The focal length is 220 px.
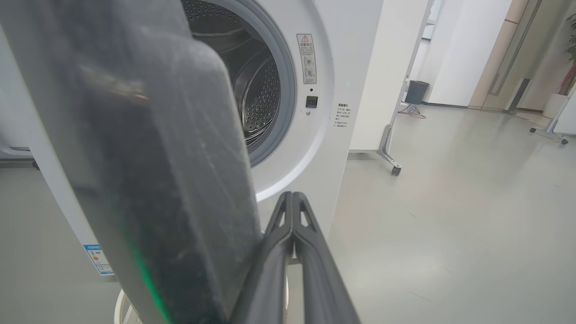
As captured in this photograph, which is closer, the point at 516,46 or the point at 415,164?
the point at 415,164

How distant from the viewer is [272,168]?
1.638 ft

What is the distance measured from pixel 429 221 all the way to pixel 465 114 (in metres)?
2.898

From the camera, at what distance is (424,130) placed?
201.1 cm

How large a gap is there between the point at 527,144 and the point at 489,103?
1.499 meters

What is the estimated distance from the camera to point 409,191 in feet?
3.580

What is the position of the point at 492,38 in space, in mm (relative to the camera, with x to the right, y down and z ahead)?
(2550, -1687, 2615)

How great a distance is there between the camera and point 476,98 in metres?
3.058

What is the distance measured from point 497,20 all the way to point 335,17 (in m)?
3.625

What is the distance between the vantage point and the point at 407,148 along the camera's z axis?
1.586 m

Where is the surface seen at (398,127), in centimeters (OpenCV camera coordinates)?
(101.8, -42.7, 203.3)

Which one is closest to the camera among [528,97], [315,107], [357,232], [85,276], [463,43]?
[315,107]

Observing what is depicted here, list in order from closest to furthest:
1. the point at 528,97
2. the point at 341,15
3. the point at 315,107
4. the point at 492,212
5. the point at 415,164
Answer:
the point at 341,15 < the point at 315,107 < the point at 492,212 < the point at 415,164 < the point at 528,97

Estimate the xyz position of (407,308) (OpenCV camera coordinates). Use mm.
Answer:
(316, 358, 575)

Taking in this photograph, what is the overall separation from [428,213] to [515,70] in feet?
11.754

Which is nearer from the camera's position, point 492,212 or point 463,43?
point 492,212

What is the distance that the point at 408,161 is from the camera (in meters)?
1.391

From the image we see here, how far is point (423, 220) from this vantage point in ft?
2.952

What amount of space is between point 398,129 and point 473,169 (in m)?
0.708

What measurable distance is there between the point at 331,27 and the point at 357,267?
63.2 centimetres

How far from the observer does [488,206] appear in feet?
3.373

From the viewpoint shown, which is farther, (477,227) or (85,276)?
(477,227)

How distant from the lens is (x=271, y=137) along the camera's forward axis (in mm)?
463
